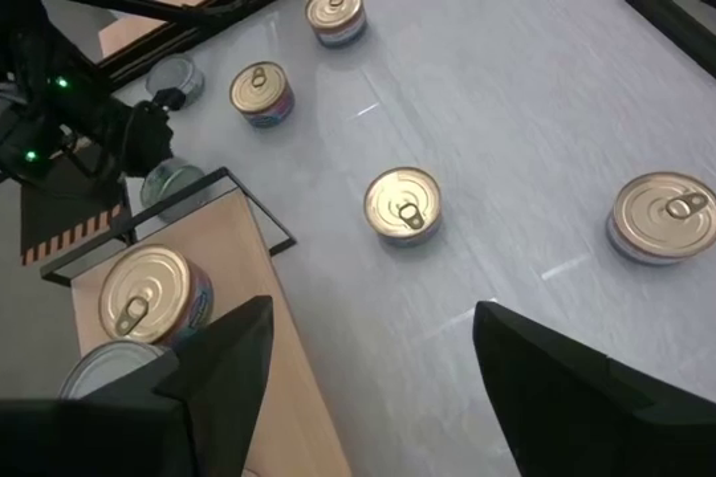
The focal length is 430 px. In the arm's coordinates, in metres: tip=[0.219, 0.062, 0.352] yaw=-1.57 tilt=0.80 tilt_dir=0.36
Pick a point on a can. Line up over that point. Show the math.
Can: pixel (667, 216)
Spot straight below the gripper: (472, 384)
Error right in the picture ≈ 0.192 m
Error up in the picture ≈ 0.143 m
Picture right, in the arm's axes = (cos(yaw), sin(yaw)) = (cos(-1.57), sin(-1.57)) = (0.001, -1.000)
Picture up, in the arm's axes = (-sin(yaw), cos(yaw)) = (1.000, 0.001)
Move = error right × picture right + error up × picture up = 0.192 × (0.001, -1.000) + 0.143 × (1.000, 0.001) = (0.143, -0.192) m
Target = tip + move = (0.219, 0.062) + (0.143, -0.192) = (0.362, -0.130) m
Length of the move = √(0.143² + (-0.192)²) = 0.239 m
Lined up before moving (within 0.02 m)? 0.239 ≥ 0.02, so no
